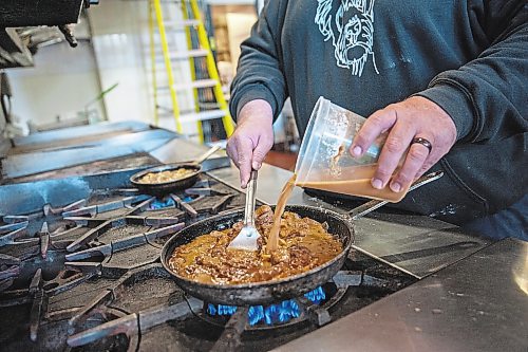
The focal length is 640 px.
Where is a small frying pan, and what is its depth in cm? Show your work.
Pixel: (174, 183)
Edge pixels: (137, 188), (219, 148)
Apparent size = √((219 − 137)² + (188 − 148)²) = 91 px
Actual size ≈ 22.5 cm
Depth = focal length × actual size ÷ apparent size = 640 × 22.5 ÷ 91 = 158.2 cm
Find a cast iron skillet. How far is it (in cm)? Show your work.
Pixel: (261, 288)
Edge pixels: (170, 273), (350, 247)
Apparent size = √((350 − 170)² + (273 − 247)²) = 182 px
Actual size ≈ 26.0 cm
Depth = focal length × actual size ÷ apparent size = 640 × 26.0 ÷ 182 = 91.4 cm
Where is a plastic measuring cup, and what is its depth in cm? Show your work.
Pixel: (336, 155)
Edge pixels: (310, 116), (389, 201)
Apparent size = √((389 − 310)² + (201 − 116)²) = 116 px
Actual size ≈ 17.9 cm
Depth = focal length × actual size ÷ apparent size = 640 × 17.9 ÷ 116 = 98.8 cm
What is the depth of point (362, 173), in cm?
99.6
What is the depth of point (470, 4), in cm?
117.8
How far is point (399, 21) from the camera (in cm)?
124.5
